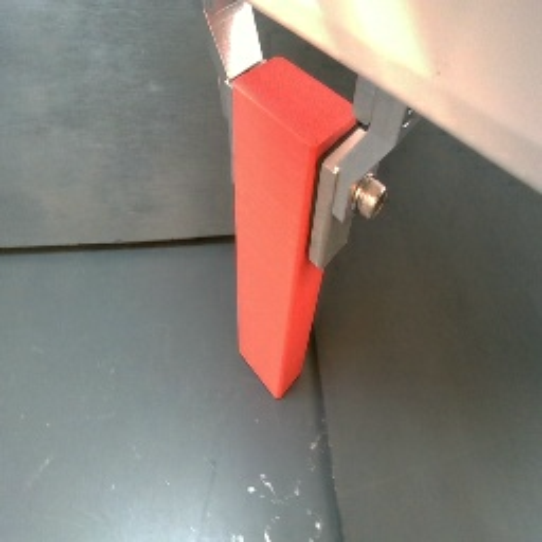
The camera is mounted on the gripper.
(1) Please identify which of point [333, 153] and point [401, 483] is nearest the camera.
Solution: point [333, 153]
(2) Please identify which of point [439, 456] and point [413, 348] is nearest the camera.
Solution: point [439, 456]
(3) Please identify which of point [441, 452] and point [81, 174] is nearest the camera.
Solution: point [441, 452]
(4) In this picture, how far from the camera is point [267, 119]?
Solution: about 11.4 centimetres
(5) Give the 3D distance separating point [81, 174] and point [413, 348].
Solution: about 26.5 centimetres
